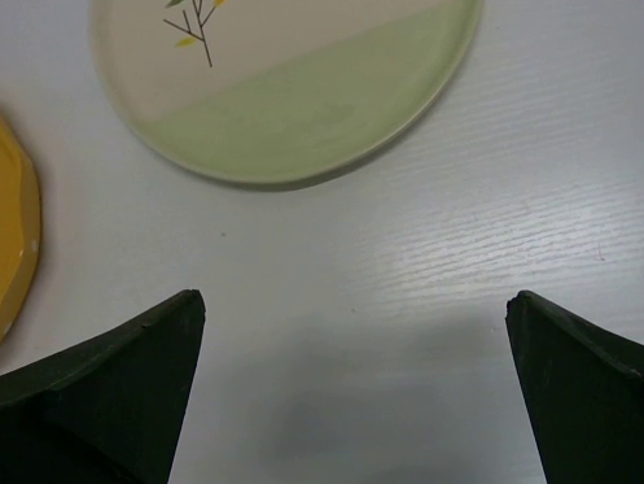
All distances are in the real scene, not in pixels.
point (230, 66) to point (143, 245) dist - 4.0 in
point (391, 367) distance to camera - 9.1 in
camera range to point (605, 107) - 8.7 in
point (143, 245) depth from viewpoint - 10.7 in
point (604, 238) camera depth - 8.5 in
point (230, 66) depth from viewpoint - 10.4 in
point (248, 8) depth value - 10.5 in
point (504, 72) depth (from camera) - 9.2 in
